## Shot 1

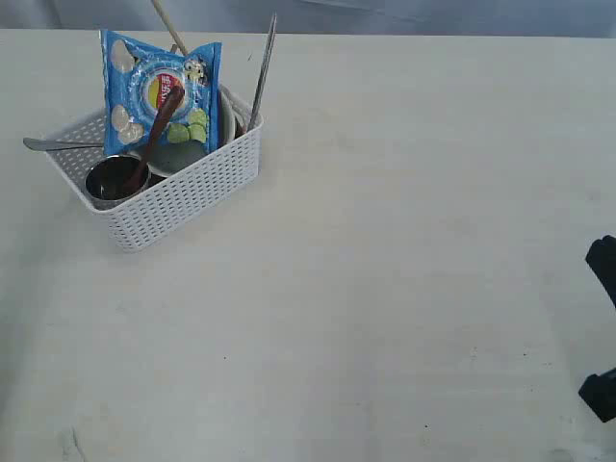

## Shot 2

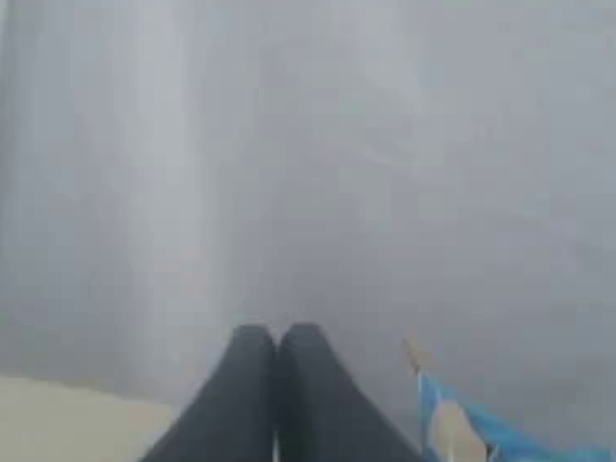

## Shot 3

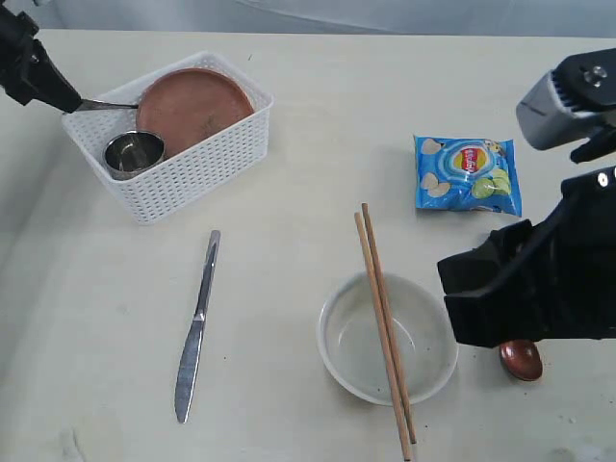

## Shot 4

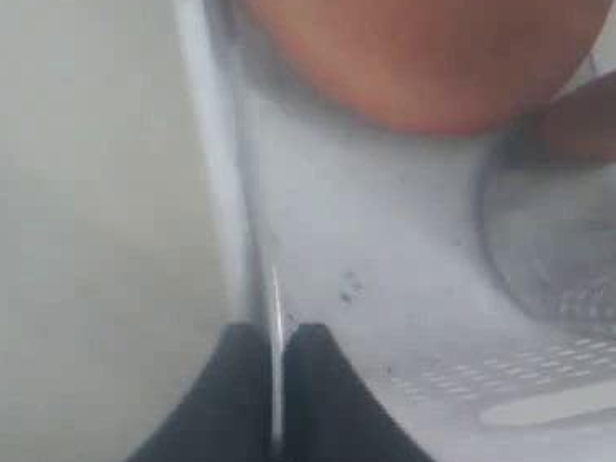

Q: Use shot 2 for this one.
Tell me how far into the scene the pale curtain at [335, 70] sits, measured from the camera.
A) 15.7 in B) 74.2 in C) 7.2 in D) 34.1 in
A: D
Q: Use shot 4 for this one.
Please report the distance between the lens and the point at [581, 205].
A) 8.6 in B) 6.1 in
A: B
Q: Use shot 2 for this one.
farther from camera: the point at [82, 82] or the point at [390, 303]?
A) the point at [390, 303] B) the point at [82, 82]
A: A
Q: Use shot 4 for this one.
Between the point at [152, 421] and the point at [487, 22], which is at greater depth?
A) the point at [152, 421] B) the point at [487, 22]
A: A
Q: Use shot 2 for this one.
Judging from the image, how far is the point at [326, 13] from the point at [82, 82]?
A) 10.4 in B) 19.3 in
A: A
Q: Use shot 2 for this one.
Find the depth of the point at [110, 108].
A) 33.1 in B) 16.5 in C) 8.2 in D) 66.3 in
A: A
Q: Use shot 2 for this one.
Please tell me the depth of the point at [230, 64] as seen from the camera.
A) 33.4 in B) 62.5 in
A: A
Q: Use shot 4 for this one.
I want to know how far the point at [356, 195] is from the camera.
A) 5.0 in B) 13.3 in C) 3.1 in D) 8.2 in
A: D
